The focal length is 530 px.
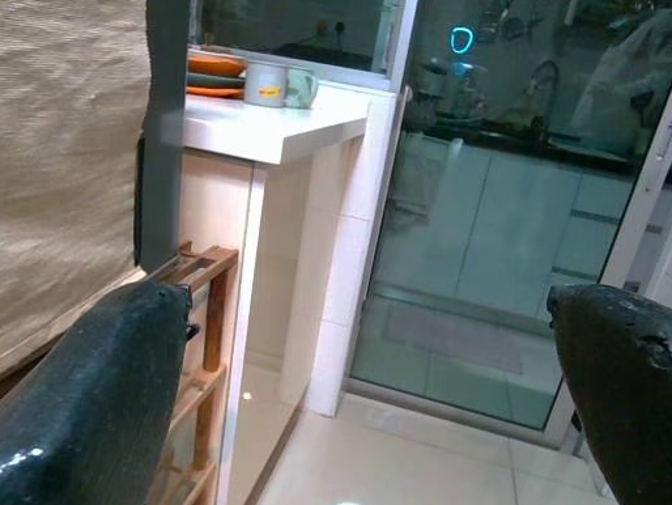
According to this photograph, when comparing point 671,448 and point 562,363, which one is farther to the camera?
point 562,363

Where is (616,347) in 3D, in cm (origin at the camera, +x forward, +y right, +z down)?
(8.0, 4.2, 1.4)

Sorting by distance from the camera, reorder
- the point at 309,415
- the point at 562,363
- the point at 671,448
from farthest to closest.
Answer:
the point at 309,415
the point at 562,363
the point at 671,448

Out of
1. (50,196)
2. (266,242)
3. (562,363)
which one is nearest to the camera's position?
(562,363)

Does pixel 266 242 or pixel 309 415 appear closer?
pixel 266 242

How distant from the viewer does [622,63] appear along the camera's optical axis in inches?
40.62

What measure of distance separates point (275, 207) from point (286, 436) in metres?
0.690

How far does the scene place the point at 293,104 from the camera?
3.290 feet

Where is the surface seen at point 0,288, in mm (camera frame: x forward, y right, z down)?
(346, -221, 24)

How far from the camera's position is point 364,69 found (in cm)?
110.1

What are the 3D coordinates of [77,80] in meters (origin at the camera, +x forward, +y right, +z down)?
(0.365, -0.181, -0.120)

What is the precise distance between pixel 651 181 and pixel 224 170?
0.864 meters

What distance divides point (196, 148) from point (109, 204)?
0.821 ft

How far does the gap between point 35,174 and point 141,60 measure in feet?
0.444

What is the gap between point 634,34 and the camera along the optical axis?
3.326 ft

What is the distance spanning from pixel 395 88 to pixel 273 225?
1.537ft

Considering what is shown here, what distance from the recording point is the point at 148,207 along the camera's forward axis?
1.648ft

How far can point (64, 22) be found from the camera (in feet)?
1.125

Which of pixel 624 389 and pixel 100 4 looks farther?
pixel 100 4

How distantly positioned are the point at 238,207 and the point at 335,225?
0.426 meters

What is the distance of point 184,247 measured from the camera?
0.699 meters

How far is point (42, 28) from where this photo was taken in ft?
1.073

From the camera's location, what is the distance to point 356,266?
1.158 metres
